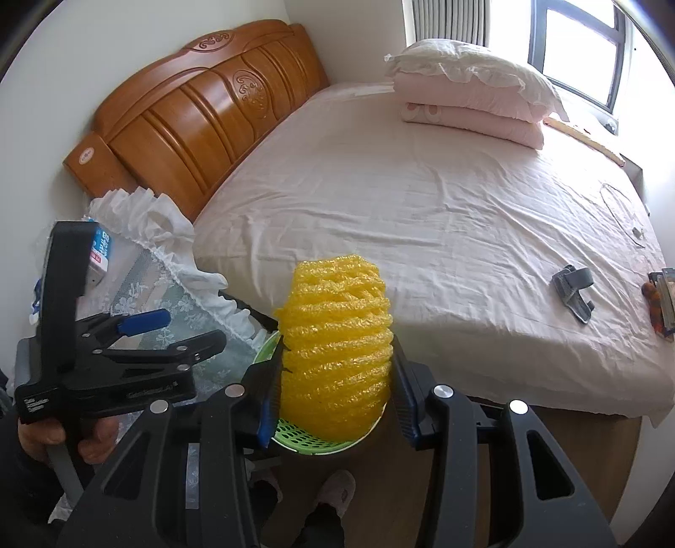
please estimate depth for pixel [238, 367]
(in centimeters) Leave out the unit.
50.9
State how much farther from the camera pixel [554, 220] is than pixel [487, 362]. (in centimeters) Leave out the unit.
9.7
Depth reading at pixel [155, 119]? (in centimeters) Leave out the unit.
58.0
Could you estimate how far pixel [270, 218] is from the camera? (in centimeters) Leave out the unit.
73.2
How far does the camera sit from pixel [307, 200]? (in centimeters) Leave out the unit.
75.0
